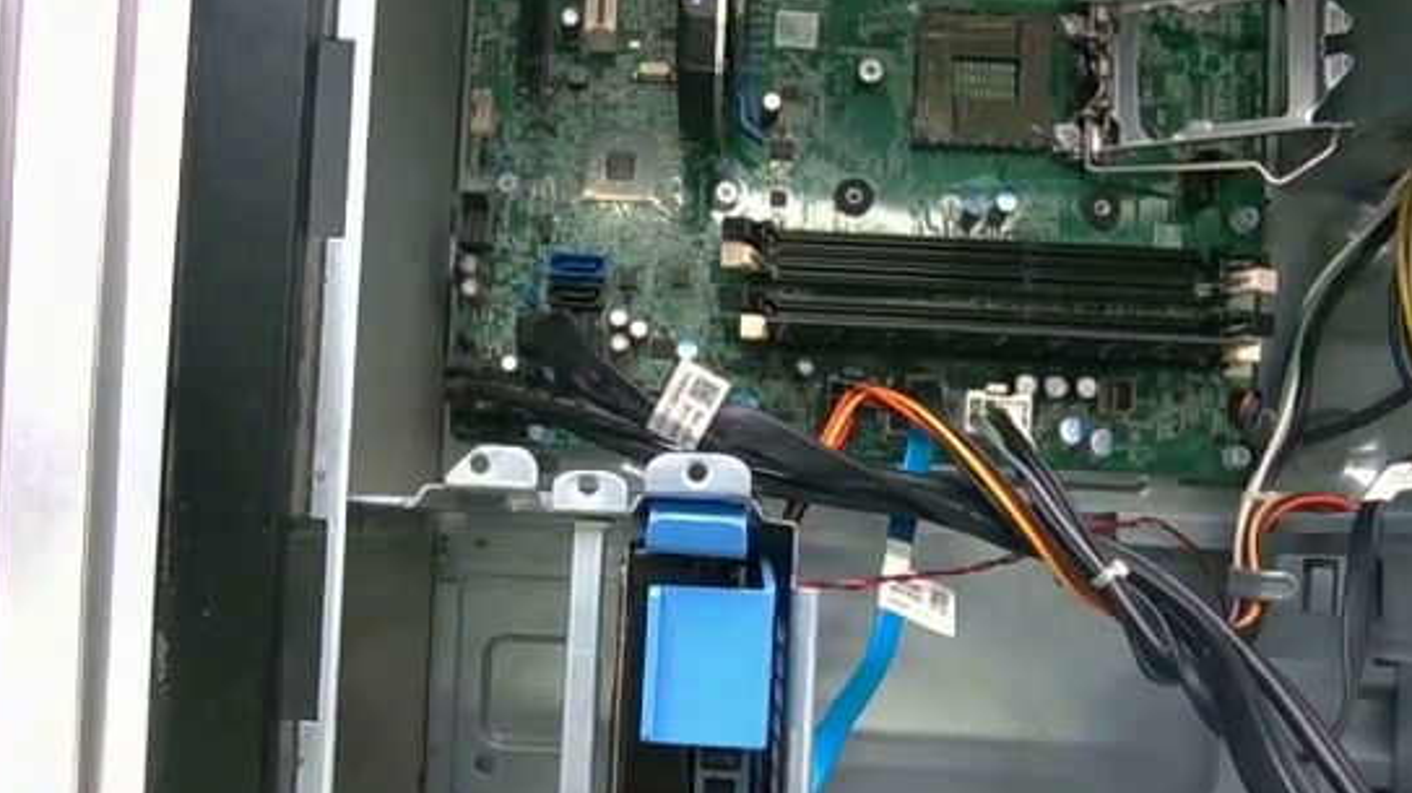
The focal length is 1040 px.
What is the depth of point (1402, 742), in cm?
29.7
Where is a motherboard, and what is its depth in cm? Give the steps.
Location: (786, 139)
Endpoints: (465, 151), (1260, 174)
Apparent span = √((1260 − 465)² + (174 − 151)²) = 795 px
True span ≈ 24.1 cm
Distance = focal length × true span ÷ apparent span = 1040 × 24.1 ÷ 795 = 31.5 cm
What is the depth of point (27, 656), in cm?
33.6
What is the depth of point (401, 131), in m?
0.25
